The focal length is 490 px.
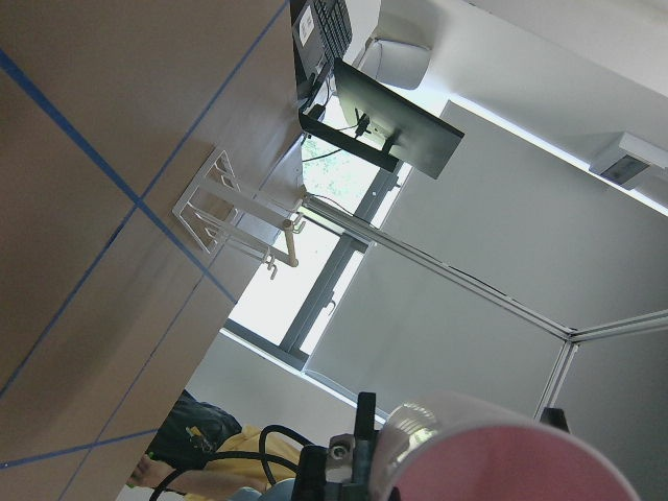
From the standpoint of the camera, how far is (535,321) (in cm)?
141.4

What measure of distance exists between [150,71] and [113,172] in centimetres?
12.6

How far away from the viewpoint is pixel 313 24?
100.4cm

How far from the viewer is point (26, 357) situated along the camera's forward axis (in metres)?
0.59

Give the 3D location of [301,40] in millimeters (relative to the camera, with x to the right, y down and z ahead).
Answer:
(-68, -433, 985)

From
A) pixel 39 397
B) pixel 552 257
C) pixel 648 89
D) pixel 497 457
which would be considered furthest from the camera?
pixel 552 257

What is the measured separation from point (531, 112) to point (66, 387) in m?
2.51

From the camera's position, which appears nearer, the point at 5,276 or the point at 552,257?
the point at 5,276

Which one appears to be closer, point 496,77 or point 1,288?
point 1,288

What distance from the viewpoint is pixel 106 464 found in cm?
106.9

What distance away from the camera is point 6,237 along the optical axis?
46.8 cm

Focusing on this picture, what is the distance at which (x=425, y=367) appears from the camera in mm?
2610

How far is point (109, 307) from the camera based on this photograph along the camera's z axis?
725 mm

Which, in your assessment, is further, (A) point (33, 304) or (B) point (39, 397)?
(B) point (39, 397)

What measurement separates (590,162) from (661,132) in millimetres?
448

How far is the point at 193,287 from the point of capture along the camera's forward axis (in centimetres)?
102.3

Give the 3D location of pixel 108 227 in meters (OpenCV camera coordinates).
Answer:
(-0.288, -0.034, 0.618)

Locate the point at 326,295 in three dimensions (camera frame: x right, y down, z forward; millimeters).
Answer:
(-49, 251, 2861)

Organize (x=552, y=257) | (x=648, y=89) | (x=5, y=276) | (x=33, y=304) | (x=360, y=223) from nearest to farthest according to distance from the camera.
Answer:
1. (x=5, y=276)
2. (x=33, y=304)
3. (x=360, y=223)
4. (x=648, y=89)
5. (x=552, y=257)

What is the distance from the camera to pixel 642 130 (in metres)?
2.29

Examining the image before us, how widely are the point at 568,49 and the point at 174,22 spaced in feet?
6.77

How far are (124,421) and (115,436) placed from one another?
36mm

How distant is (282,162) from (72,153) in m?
0.68
